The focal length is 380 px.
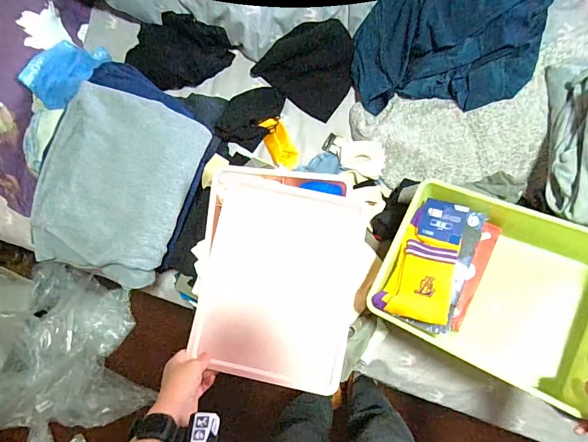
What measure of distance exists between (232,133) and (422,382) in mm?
656

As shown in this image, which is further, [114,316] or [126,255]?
[114,316]

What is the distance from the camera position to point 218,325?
0.614 m

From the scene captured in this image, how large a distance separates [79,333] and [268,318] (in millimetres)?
979

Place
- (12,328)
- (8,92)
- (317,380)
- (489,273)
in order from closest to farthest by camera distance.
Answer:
(317,380), (489,273), (8,92), (12,328)

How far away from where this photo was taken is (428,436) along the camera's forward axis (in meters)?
1.228

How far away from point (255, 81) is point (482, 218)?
1.829ft

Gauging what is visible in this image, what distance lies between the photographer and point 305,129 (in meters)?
0.842

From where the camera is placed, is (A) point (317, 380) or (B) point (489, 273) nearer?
(A) point (317, 380)

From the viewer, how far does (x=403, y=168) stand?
0.781 meters

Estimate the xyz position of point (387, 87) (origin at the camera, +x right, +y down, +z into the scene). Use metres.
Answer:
(0.190, -0.271, 0.777)

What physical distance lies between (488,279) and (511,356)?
0.445ft

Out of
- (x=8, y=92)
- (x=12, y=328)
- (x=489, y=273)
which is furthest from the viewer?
(x=12, y=328)

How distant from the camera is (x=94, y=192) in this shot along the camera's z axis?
656 mm

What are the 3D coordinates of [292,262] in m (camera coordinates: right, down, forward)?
(-0.003, 0.069, 0.645)

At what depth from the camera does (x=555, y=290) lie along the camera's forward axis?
0.627 meters

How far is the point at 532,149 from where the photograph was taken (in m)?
0.682

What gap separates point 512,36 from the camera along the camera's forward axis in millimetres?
687

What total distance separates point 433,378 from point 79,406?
3.572 ft

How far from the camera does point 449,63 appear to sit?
28.61 inches

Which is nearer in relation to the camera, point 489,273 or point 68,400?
point 489,273

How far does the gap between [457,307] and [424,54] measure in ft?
1.554

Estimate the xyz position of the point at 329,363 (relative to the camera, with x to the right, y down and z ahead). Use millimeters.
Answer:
(56, 223, 600)
